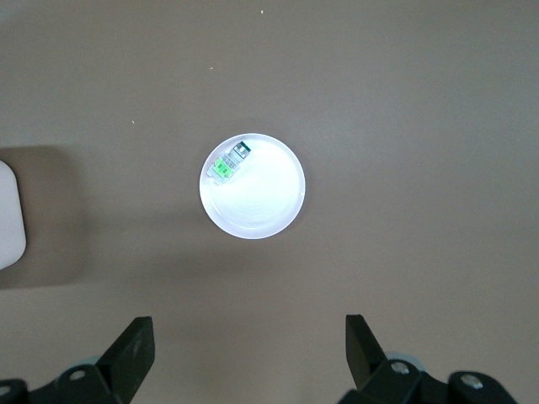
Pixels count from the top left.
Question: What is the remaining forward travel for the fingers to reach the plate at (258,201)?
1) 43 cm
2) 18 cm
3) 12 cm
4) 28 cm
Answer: 1) 43 cm

